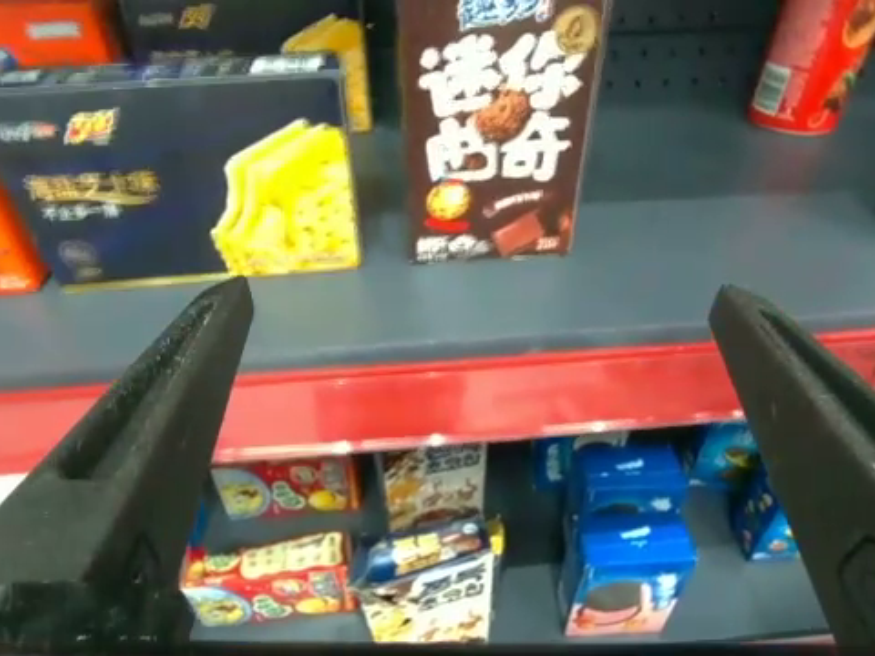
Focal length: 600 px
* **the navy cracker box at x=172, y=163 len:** 15.7 cm
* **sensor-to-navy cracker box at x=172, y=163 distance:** 27.5 cm
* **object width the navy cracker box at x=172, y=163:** 10.3 cm
